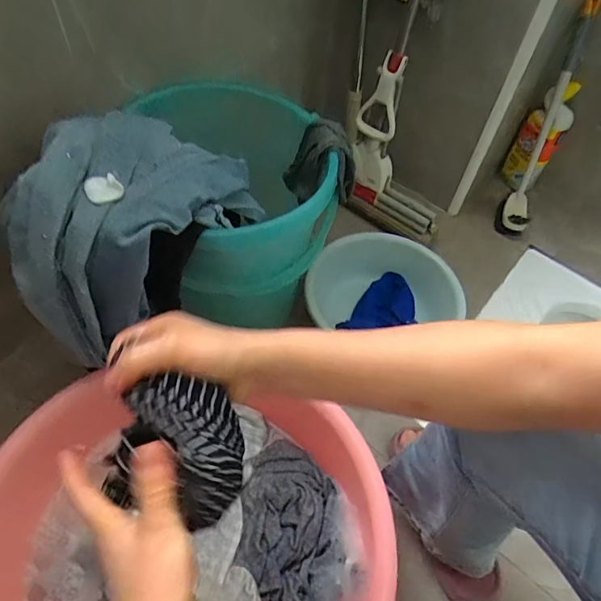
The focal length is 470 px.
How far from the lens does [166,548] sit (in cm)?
26.5

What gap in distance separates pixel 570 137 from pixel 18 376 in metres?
1.280

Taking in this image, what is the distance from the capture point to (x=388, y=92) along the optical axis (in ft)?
2.951

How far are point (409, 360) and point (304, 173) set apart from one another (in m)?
0.475

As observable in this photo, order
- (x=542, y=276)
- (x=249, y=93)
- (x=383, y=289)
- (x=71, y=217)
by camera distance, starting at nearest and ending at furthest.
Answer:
(x=71, y=217) < (x=249, y=93) < (x=383, y=289) < (x=542, y=276)

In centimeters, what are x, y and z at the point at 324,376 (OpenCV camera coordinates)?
(1.6, 5.3, 32.2)

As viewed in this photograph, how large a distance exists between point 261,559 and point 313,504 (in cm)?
9.2

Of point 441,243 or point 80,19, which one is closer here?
point 80,19

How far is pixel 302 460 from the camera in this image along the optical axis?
0.683 metres

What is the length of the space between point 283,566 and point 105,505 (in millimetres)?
372

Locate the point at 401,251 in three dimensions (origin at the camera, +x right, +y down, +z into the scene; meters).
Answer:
(0.204, -0.098, 0.938)

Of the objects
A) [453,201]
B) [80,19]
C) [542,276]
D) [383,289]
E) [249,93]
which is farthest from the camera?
[453,201]

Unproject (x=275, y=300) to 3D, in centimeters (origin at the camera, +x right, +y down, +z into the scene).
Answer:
(-3.8, -0.1, 71.8)

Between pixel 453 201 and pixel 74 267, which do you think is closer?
pixel 74 267

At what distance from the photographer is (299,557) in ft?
1.956

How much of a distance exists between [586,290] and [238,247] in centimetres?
87.3

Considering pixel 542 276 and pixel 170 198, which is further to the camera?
pixel 542 276

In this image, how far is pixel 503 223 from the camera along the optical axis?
1.129 meters

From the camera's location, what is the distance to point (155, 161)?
0.530 meters

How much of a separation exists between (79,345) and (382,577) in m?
0.436

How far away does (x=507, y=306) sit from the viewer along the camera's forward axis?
3.429 feet

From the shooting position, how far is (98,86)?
2.115ft

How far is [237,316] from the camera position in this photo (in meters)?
0.703
